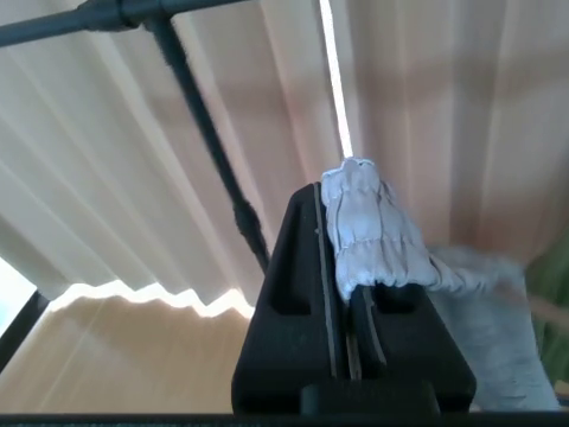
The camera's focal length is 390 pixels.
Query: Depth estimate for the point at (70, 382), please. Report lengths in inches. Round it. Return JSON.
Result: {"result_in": 58}
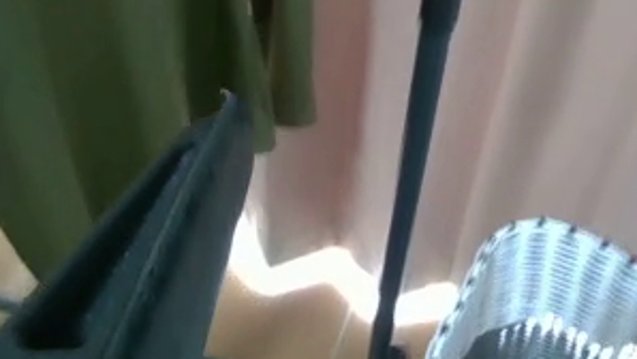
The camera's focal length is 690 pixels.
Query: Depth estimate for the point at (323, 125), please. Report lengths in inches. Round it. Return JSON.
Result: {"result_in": 40}
